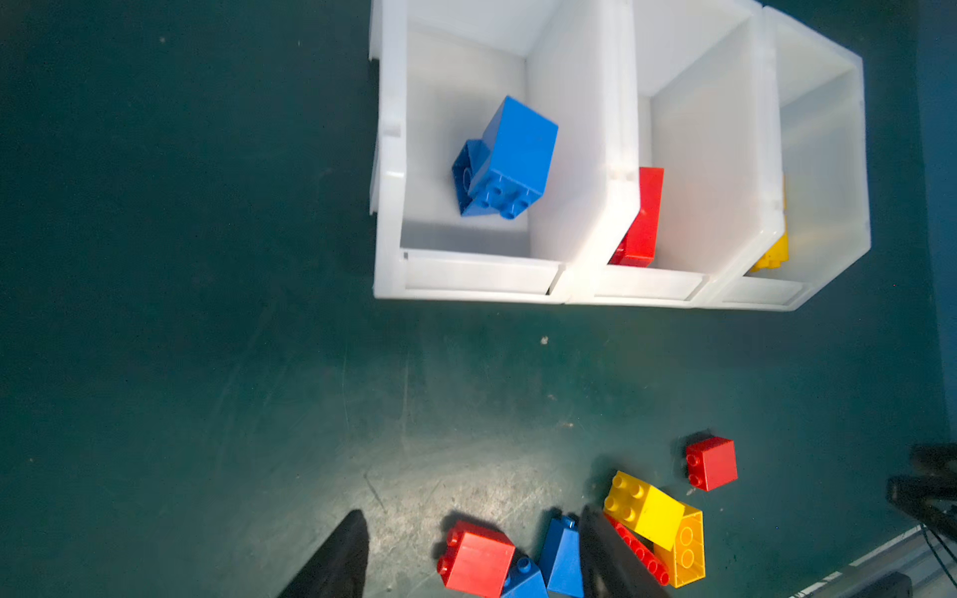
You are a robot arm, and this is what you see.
Would the test x < width / 2 evaluate to true for the yellow brick at 639,505?
no
To back away from the yellow brick at 639,505, should the gripper move toward the right or left side of the image?
left
